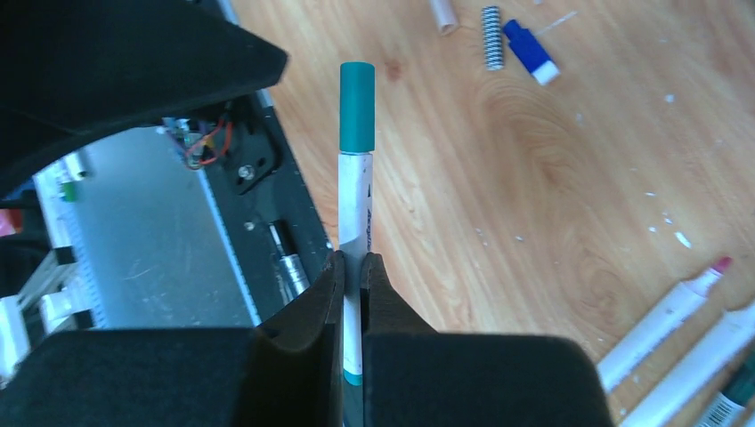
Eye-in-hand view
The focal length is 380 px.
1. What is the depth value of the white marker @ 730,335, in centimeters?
Maybe 17.7 centimeters.
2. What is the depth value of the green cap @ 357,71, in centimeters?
Maybe 12.9 centimeters.
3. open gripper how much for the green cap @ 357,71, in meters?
About 0.012 meters, judging by the image.
